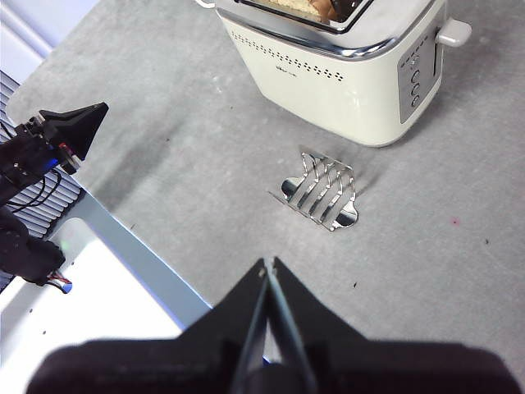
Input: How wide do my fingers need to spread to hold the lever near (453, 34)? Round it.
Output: 3 centimeters
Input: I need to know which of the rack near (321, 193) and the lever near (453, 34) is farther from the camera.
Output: The rack
